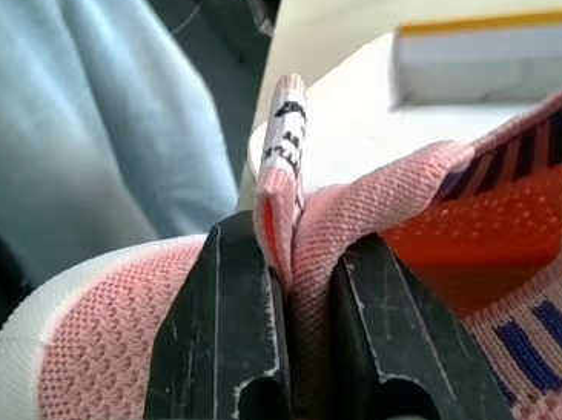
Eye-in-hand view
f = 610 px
Estimate depth: the spot at 126,344.
[A] 10.3cm [B] 37.7cm [C] 19.7cm [D] 72.1cm
=> A
Please determine how far apart the spot at 51,347 and the spot at 303,334 are.
[A] 2.2cm [B] 5.7cm [C] 3.5cm
=> B
Is the spot at 464,382 more in the foreground than the spot at 381,42?
[A] No [B] Yes
=> B
Say how far the spot at 228,265 is from the spot at 381,42.
[A] 27.4cm [B] 15.3cm
=> A
What depth would a depth sensor at the camera report for the spot at 303,334?
[A] 19.4cm [B] 7.5cm [C] 4.7cm [D] 12.1cm
=> B
Judge whether the spot at 228,265 lies more than 4cm away from the camera.
[A] No [B] Yes
=> B
The spot at 51,347 vs the spot at 386,279, which is nearer the lens?
[A] the spot at 51,347 [B] the spot at 386,279
=> B
